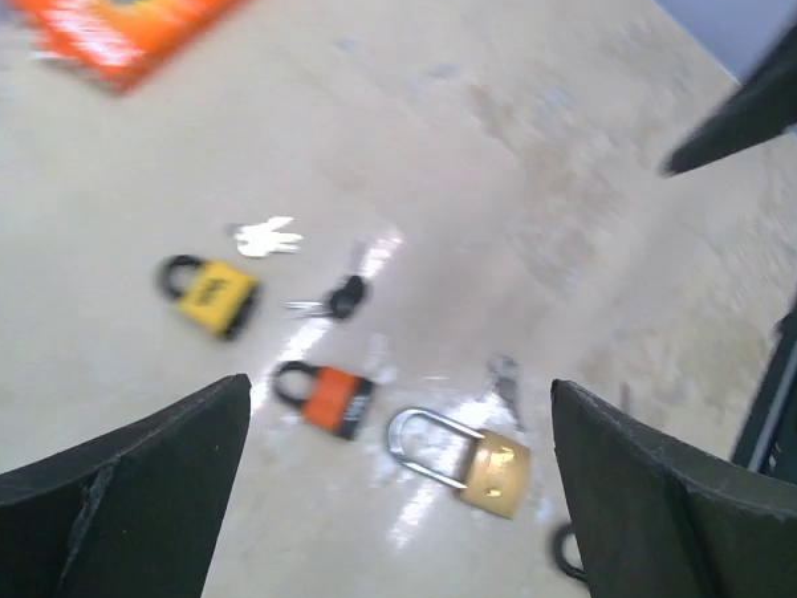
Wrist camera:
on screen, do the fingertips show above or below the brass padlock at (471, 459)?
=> Above
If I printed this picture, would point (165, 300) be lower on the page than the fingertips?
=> No
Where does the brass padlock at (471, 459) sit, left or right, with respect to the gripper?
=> Right
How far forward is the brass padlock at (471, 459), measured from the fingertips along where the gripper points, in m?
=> Approx. 0.095 metres
